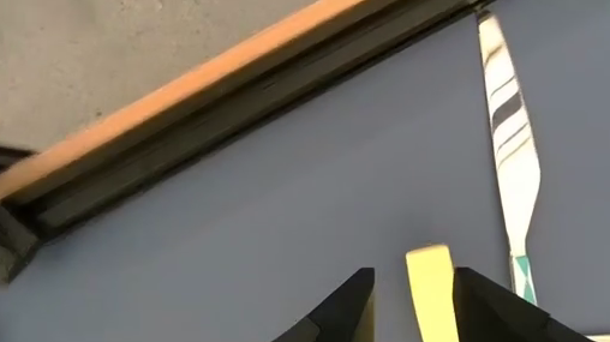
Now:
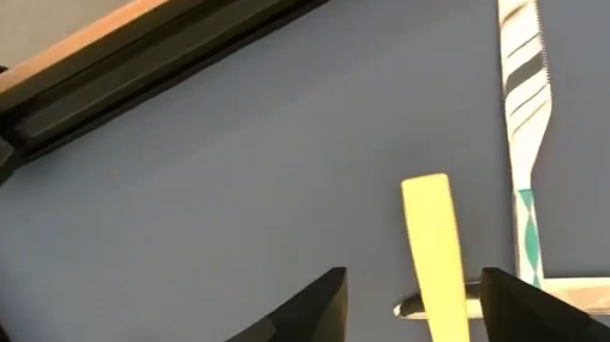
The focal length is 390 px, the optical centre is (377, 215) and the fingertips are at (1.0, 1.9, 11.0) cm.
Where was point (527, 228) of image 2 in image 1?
[525, 293]
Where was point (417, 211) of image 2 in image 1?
[419, 277]
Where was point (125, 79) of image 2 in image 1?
[142, 170]
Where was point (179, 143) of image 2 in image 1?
[191, 222]
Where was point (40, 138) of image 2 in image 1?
[61, 227]
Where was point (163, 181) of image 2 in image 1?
[176, 259]
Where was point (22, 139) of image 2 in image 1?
[45, 229]
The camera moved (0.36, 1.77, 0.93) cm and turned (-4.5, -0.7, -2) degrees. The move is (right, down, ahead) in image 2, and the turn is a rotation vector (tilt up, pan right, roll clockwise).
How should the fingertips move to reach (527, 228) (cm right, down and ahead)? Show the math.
Same point in image 1: (525, 293)
Lens distortion: small
With the camera's turn undone = (525, 293) rotated by (4.5, 0.7, 2) degrees = (526, 267)
Shift in y = 267 - 228 = 39 px
Pixels from centre = 267 - 215 = 52 px
Depth = (focal length * move down - pixels from centre * move ahead) / shift = (390 * 1.77 - 52 * 0.93) / 39 = (690.3 - 48.36) / 39 = 641.94 / 39 = 16.5 cm
Right of the camera = (x - centre x) * depth / focal length = (527 - 377) * 16.5 / 390 = 6.3 cm
Down from the camera = (y - centre y) * depth / focal length = (228 - 215) * 16.5 / 390 = 0.6 cm
From the fingertips = (right, down, depth) - fingertips = (6.3, 0.6, 16.5) - (1.0, 1.9, 11.0) = (5.3, -1.3, 5.5) cm
Is that point where the fingertips would close? no
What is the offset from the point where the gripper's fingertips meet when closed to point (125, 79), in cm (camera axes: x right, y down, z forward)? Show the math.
Same point in image 1: (142, 170)
Lens distortion: small
With the camera's turn undone = (142, 170) rotated by (4.5, 0.7, 2) degrees = (148, 131)
Shift in y = 131 - 79 = 52 px
Pixels from centre = 131 - 215 = -84 px
Depth = (focal length * move down - pixels from centre * move ahead) / shift = (390 * 1.77 - (-84) * 0.93) / 52 = (690.3 - (-78.12)) / 52 = 768.42 / 52 = 14.8 cm
Right of the camera = (x - centre x) * depth / focal length = (125 - 377) * 14.8 / 390 = -9.6 cm
Down from the camera = (y - centre y) * depth / focal length = (79 - 215) * 14.8 / 390 = -5.2 cm
From the fingertips = (right, down, depth) - fingertips = (-9.6, -5.2, 14.8) - (1.0, 1.9, 11.0) = (-10.6, -7.1, 3.8) cm
Is that point where the fingertips would close? no
